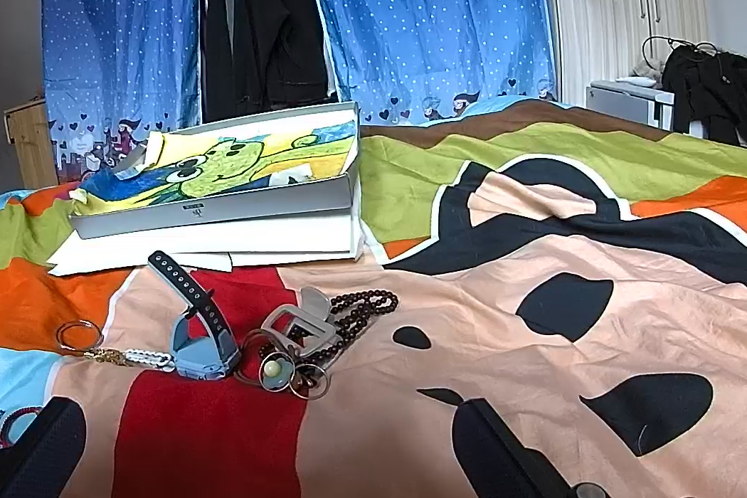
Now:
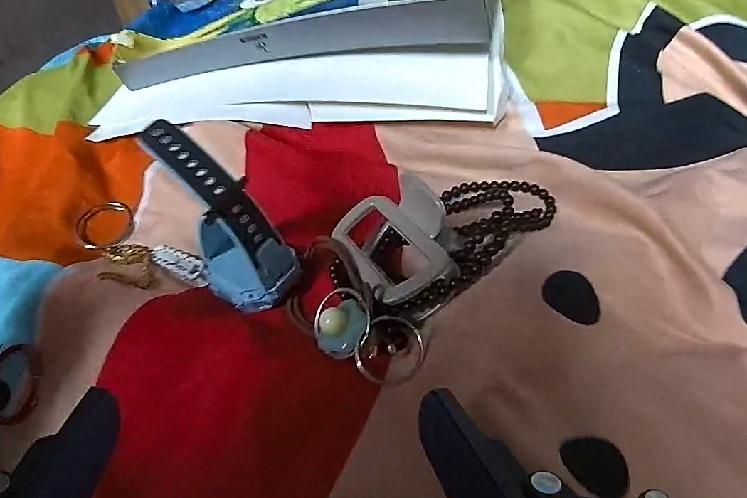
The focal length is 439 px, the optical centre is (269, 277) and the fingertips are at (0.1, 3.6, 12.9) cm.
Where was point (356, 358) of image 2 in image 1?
[290, 387]
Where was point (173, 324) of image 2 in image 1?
[169, 382]
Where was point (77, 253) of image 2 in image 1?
[64, 350]
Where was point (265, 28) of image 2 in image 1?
[201, 200]
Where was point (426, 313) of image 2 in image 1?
[325, 363]
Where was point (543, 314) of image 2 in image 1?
[397, 349]
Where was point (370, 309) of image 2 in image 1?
[293, 360]
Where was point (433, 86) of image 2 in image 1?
[314, 238]
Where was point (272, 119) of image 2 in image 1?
[203, 264]
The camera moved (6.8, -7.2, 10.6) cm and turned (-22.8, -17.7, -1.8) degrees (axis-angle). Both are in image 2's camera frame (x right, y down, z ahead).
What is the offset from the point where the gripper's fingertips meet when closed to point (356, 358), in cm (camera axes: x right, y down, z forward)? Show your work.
Same point in image 1: (290, 387)
Lens distortion: small
Without the rotation = (290, 387) rotated by (22.8, 17.7, 1.8) degrees = (432, 212)
Parallax in y = 212 - 358 = -146 px
Pixels from centre = 212 - 277 = -65 px
Depth = (focal length × move down - pixels from centre × move ahead) / parallax = (439 × (-7.2) - (-65) × 10.6) / (-146) = (-3160.8 - (-689)) / (-146) = -2471.8 / (-146) = 16.9 cm
Right of the camera = (x - centre x) × depth / focal length = (356 - 269) × 16.9 / 439 = 3.3 cm
Down from the camera = (y - centre y) × depth / focal length = (358 - 277) × 16.9 / 439 = 3.1 cm
From the fingertips = (right, down, depth) - fingertips = (3.3, 3.1, 16.9) - (0.1, 3.6, 12.9) = (3.2, -0.5, 4.0) cm
Is that point where the fingertips would close? no
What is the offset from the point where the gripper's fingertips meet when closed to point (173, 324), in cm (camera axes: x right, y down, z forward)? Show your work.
Same point in image 1: (169, 382)
Lens distortion: small
Without the rotation = (169, 382) rotated by (22.8, 17.7, 1.8) degrees = (308, 202)
Parallax in x = 308 - 173 = 135 px
Pixels from centre = 308 - 269 = 39 px
Depth = (focal length × move right - pixels from centre × move ahead) / parallax = (439 × 6.8 - 39 × 10.6) / 135 = (2985.2 - 413.4) / 135 = 2571.8 / 135 = 19.1 cm
Right of the camera = (x - centre x) × depth / focal length = (173 - 269) × 19.1 / 439 = -4.2 cm
Down from the camera = (y - centre y) × depth / focal length = (324 - 277) × 19.1 / 439 = 2.0 cm
From the fingertips = (right, down, depth) - fingertips = (-4.2, 2.0, 19.1) - (0.1, 3.6, 12.9) = (-4.3, -1.6, 6.2) cm
Is that point where the fingertips would close? no
